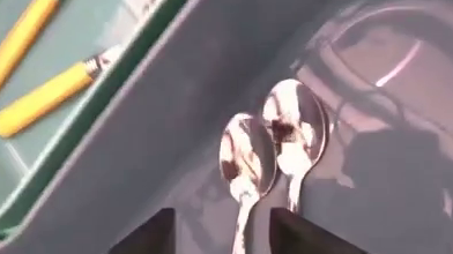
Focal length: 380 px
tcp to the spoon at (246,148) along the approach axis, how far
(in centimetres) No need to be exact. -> Approximately 7 centimetres.
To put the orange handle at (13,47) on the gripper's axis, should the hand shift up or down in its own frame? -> Move up.
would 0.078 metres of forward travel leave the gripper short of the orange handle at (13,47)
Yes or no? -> yes
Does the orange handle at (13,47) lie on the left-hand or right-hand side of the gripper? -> Pretty sure it's left.
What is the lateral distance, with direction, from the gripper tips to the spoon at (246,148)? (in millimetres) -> 16 millimetres to the right, roughly.
